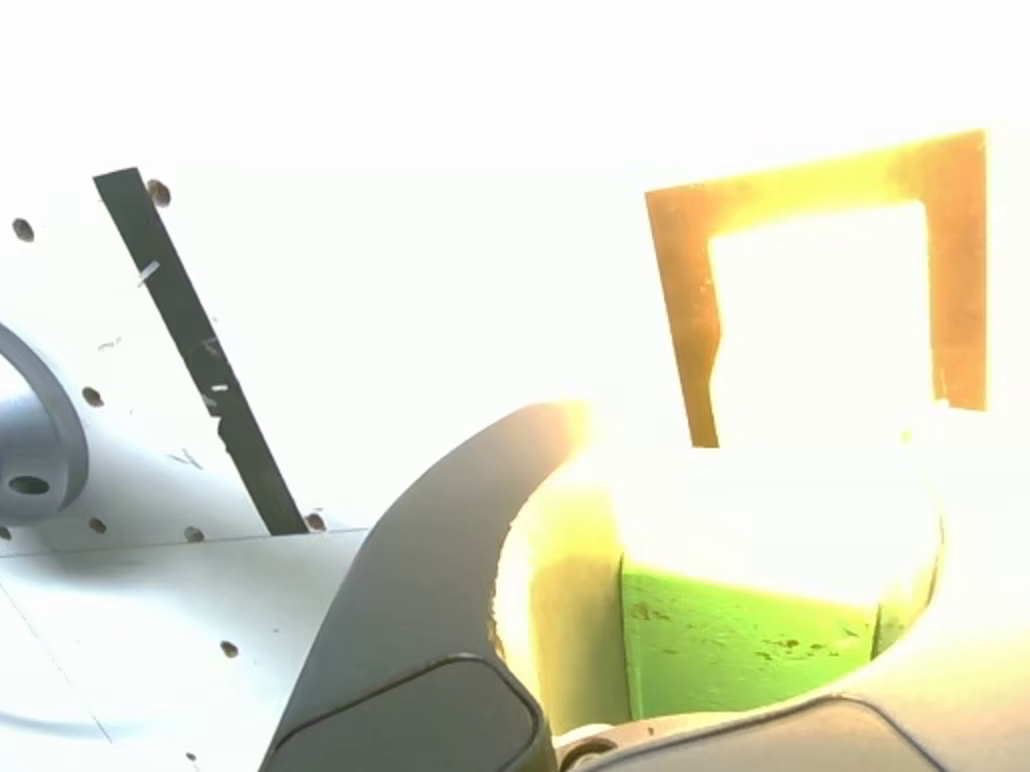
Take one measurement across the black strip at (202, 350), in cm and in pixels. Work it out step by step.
Actual size ≈ 14.8 cm
Opposite edges: (114, 172), (292, 533)
Size in pixels = √((292 − 114)² + (533 − 172)²) = 402 px
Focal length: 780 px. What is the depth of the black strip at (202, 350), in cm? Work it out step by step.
Depth = focal length × actual size / size in pixels = 780 × 14.8 / 402 = 28.7 cm
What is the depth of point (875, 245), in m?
0.230
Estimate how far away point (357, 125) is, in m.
0.243
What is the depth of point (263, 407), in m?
0.304
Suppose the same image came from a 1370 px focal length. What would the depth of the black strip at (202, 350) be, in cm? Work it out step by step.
Depth = focal length × actual size / size in pixels = 1370 × 14.8 / 402 = 50.4 cm
